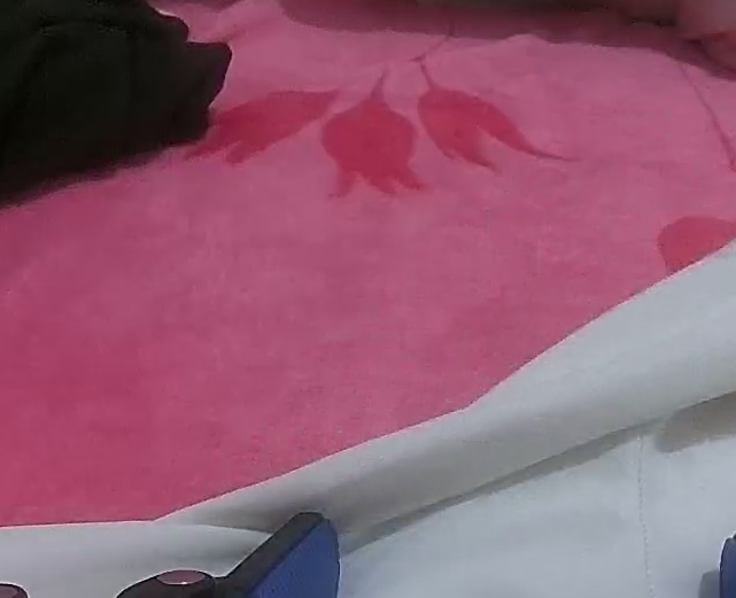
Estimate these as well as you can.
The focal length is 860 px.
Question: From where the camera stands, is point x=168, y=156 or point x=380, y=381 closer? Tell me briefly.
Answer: Going with point x=380, y=381.

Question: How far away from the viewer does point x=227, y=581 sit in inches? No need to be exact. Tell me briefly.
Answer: Its depth is about 4 inches.

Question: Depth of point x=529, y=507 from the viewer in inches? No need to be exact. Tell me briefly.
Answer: It's roughly 6 inches from the lens.

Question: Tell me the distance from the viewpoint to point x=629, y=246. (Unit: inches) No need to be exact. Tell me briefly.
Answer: 10 inches or so.

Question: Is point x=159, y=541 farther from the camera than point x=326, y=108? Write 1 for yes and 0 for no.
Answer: 0

